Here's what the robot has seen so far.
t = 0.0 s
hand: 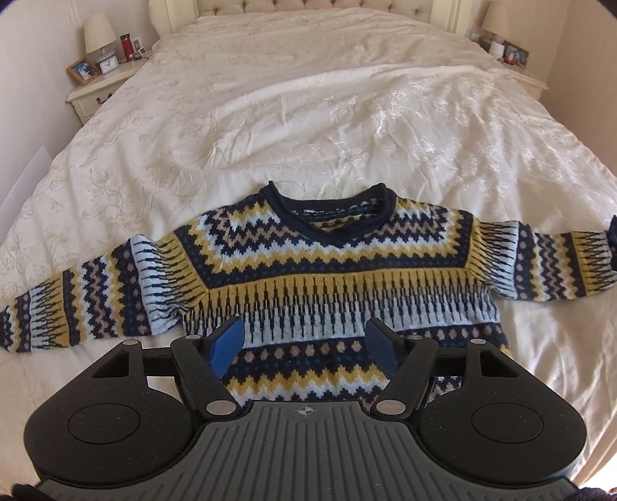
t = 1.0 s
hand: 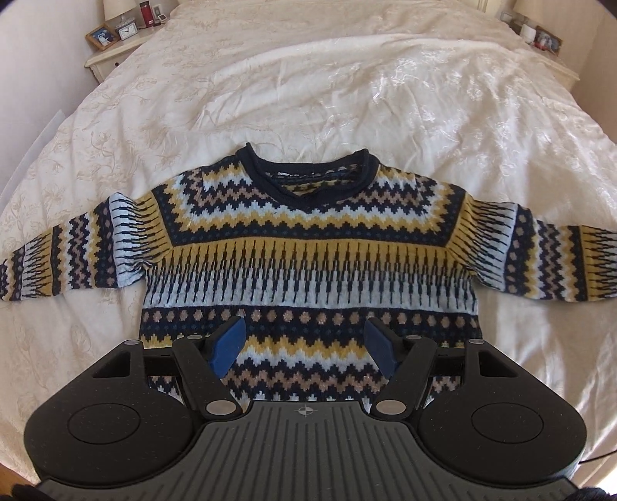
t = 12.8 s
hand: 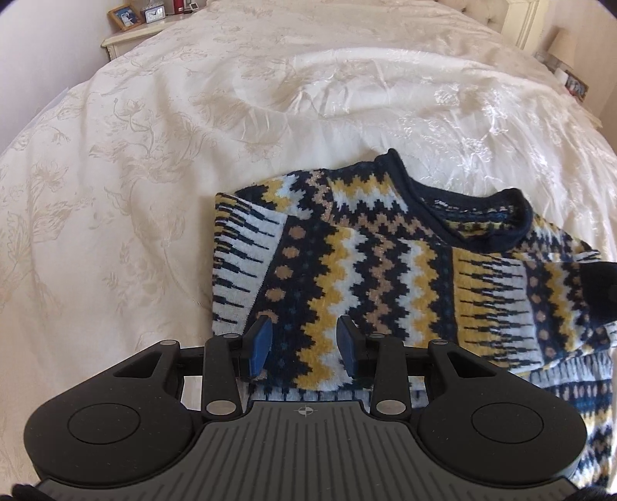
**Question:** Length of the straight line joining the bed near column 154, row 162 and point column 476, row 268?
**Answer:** 33.7 cm

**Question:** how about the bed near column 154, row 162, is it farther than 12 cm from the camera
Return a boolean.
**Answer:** true

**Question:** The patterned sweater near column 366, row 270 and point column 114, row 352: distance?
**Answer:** 20.0 cm

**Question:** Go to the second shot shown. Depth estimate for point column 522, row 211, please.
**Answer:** 31.9 cm

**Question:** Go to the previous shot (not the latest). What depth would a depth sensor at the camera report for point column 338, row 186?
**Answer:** 37.9 cm

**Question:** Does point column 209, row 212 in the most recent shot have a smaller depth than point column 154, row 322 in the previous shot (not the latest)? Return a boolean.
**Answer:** true

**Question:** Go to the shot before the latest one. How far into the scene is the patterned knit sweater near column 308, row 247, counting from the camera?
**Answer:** 34.5 cm

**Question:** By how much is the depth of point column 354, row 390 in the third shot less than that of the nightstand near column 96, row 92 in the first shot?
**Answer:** 94.9 cm

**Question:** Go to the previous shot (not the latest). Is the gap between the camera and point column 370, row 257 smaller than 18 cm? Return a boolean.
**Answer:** false

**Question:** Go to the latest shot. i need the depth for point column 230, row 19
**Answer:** 60.7 cm

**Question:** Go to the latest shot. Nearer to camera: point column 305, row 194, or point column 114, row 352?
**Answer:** point column 114, row 352

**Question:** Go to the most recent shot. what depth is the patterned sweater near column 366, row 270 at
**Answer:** 21.2 cm

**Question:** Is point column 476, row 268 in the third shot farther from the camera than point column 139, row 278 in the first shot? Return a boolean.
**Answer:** false

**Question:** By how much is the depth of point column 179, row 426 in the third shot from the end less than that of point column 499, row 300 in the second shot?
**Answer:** 24.7 cm

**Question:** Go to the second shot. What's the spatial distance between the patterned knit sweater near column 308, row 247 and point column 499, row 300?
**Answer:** 25.3 cm

